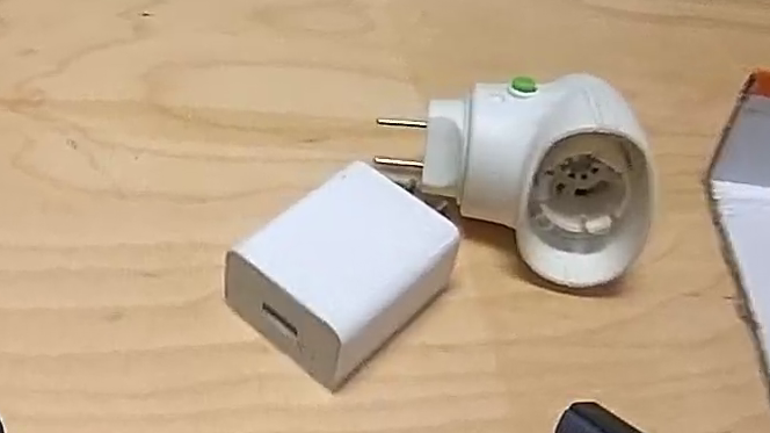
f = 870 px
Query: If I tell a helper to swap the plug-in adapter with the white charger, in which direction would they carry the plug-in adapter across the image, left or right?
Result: left
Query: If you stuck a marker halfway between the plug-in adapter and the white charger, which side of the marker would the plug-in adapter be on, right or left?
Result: right
